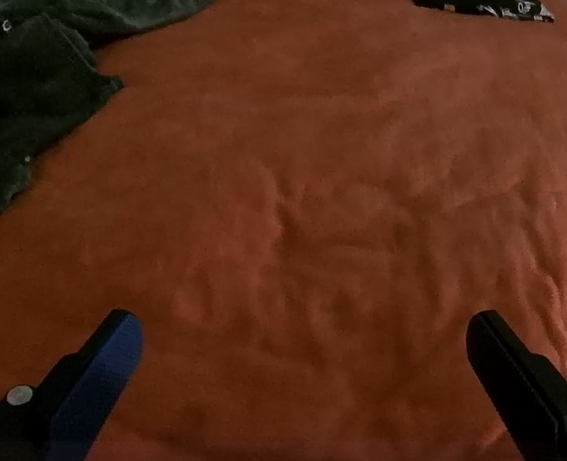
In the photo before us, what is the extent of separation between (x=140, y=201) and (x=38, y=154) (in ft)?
0.64

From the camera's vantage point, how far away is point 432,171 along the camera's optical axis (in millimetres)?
381

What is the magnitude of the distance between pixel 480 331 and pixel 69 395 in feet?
0.35

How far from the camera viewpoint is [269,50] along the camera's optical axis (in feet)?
1.73

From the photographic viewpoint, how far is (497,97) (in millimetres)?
450

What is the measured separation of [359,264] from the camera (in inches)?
12.97

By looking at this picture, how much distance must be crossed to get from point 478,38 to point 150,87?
0.54 meters

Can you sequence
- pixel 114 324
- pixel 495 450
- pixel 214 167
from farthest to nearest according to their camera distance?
pixel 214 167 > pixel 495 450 > pixel 114 324

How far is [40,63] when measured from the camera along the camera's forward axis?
1.492 feet

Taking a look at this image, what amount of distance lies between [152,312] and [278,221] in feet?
0.46

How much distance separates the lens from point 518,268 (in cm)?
31.1

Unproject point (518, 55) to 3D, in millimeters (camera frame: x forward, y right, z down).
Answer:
(512, 391, -285)

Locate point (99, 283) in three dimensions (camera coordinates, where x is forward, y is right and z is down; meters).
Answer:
(0.322, -0.166, 0.050)

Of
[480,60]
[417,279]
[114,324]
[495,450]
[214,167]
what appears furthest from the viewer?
[480,60]

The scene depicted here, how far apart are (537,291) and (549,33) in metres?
0.60

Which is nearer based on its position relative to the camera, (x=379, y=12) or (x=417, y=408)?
(x=417, y=408)

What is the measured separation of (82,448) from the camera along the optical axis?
72mm

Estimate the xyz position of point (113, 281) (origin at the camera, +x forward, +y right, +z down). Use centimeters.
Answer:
(32.3, -15.2, 4.7)

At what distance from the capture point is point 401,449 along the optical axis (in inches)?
9.32

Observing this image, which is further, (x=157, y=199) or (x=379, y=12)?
(x=379, y=12)

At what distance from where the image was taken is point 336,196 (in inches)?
14.57

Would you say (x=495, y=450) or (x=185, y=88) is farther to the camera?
(x=185, y=88)

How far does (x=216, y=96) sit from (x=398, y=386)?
1.279 feet
